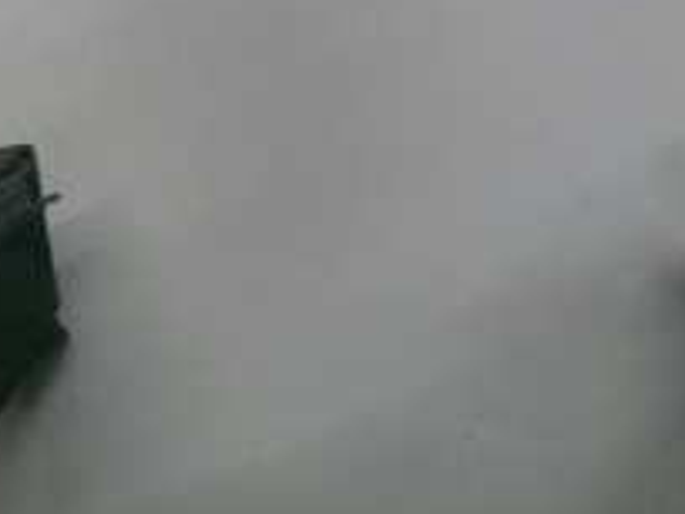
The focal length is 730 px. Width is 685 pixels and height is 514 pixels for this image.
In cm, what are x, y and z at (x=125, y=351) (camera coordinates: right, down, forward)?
(-2.8, 1.2, 9.5)

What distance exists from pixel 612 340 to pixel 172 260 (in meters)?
0.06

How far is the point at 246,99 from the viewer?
0.357ft

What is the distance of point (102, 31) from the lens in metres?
0.11

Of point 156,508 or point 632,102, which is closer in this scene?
point 156,508

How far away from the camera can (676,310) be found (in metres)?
0.10

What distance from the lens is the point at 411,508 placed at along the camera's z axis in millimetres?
90

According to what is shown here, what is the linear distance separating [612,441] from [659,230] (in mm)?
31

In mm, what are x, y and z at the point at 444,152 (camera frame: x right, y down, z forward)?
(15, -15, 107)

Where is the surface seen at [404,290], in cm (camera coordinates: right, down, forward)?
(0.8, 0.4, 10.0)

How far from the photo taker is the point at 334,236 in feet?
0.33

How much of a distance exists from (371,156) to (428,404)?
0.04 metres

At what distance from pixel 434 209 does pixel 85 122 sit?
53 millimetres

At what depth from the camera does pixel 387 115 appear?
10.9 cm

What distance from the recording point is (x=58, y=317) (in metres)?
0.10

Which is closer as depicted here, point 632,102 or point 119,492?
point 119,492

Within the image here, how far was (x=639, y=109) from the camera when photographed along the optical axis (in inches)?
4.38

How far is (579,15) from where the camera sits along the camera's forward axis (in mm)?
117

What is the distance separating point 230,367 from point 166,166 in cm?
3.1

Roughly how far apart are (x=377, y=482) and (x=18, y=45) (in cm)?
8.4
